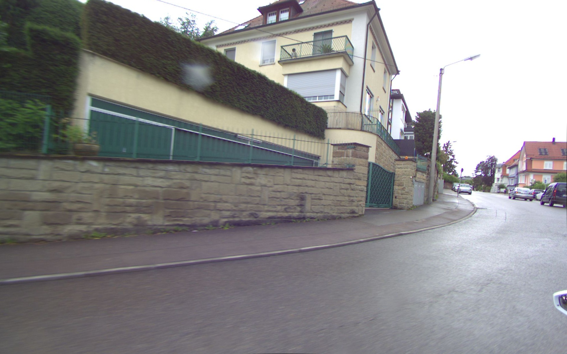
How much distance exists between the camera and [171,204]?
757cm

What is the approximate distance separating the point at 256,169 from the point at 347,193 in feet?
13.6

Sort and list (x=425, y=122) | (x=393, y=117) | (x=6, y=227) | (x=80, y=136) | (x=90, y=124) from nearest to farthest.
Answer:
1. (x=6, y=227)
2. (x=80, y=136)
3. (x=90, y=124)
4. (x=425, y=122)
5. (x=393, y=117)

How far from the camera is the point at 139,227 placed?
7.20m

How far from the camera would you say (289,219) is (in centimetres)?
944

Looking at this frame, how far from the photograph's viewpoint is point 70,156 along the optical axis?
6.58m

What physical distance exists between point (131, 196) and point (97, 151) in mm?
1988

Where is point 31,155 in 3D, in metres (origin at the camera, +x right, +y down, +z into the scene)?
(-5.50, -0.49, 6.29)

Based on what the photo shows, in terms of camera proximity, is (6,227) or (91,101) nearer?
(6,227)

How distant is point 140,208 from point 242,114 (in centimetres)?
632

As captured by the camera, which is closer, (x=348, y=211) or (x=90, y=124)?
(x=90, y=124)

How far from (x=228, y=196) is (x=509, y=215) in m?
13.7

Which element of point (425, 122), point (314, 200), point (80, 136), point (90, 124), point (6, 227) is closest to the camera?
point (6, 227)

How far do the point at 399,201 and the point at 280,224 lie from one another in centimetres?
855

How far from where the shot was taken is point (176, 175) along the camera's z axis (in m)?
7.62

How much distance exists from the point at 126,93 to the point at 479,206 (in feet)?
63.6

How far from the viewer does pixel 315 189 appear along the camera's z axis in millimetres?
10134

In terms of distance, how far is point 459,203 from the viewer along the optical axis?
60.1 ft

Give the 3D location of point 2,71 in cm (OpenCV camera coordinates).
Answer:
(-645, -235, 661)

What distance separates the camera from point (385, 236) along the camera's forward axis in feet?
27.3

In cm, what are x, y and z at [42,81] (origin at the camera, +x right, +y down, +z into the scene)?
(-580, -223, 693)

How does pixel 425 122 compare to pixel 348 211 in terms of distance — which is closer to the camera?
pixel 348 211

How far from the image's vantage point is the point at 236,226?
812cm
